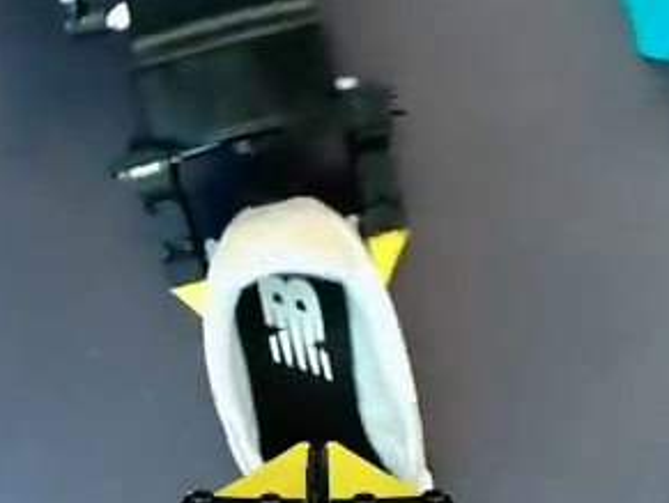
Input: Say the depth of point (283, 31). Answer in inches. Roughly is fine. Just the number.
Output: 6
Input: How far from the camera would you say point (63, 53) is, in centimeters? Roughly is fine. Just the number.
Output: 27
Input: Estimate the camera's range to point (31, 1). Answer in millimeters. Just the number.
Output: 262
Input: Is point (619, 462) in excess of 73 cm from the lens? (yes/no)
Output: No
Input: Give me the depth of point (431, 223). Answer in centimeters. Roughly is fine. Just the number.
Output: 29
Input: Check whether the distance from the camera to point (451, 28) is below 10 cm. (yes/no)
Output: No
